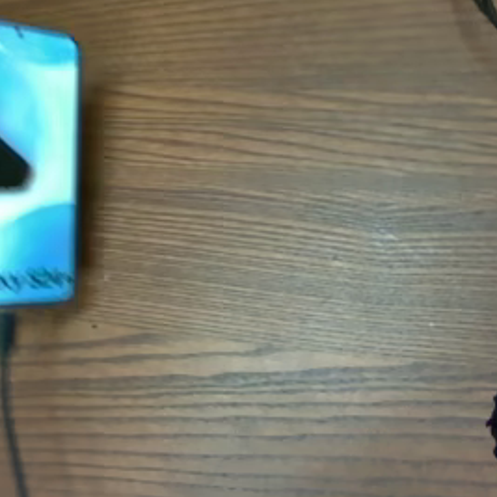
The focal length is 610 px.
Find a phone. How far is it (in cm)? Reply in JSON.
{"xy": [6, 226], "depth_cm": 32.3}
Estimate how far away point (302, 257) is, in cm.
36.4
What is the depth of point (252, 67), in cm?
41.1
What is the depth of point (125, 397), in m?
0.356
